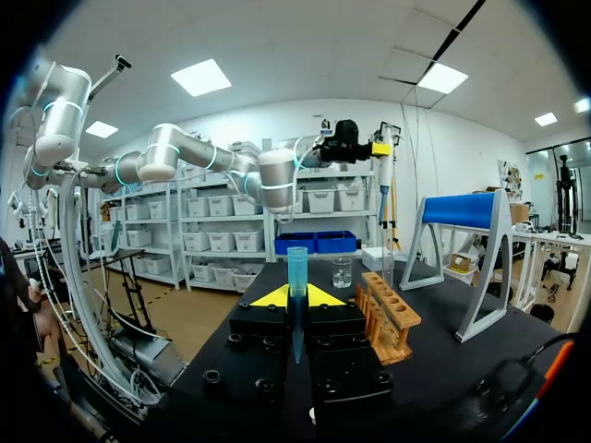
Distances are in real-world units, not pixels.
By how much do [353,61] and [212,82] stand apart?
168.7 cm

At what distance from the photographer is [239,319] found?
3.12 inches

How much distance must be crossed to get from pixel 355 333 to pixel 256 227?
8.275ft

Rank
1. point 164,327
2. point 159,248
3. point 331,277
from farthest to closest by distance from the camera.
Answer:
1. point 159,248
2. point 164,327
3. point 331,277

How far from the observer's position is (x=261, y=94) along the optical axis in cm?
233.4

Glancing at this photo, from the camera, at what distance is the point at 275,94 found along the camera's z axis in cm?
237.0

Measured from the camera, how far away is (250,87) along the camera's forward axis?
6.959 ft

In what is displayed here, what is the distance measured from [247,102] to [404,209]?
278.1 cm

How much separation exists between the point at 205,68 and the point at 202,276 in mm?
2518

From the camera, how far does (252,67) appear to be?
172.9 cm

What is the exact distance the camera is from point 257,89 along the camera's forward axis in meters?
2.21

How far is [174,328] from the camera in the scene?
4.182 ft

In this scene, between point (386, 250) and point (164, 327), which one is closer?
point (386, 250)

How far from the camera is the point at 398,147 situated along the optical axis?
8.073 feet

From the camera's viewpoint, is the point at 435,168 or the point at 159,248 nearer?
the point at 159,248

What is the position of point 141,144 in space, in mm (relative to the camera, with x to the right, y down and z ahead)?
(-3126, -1417, 2721)

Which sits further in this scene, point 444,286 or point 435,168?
point 435,168

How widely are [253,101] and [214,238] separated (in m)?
2.03

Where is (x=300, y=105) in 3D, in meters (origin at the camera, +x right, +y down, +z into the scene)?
(0.016, -1.614, 2.533)

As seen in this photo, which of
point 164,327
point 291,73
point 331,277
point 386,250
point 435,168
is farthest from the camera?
point 435,168

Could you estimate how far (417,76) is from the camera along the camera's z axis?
5.435ft

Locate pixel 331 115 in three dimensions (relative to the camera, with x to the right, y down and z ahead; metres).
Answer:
(0.466, -1.434, 2.509)

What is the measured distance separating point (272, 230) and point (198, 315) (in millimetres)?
1219
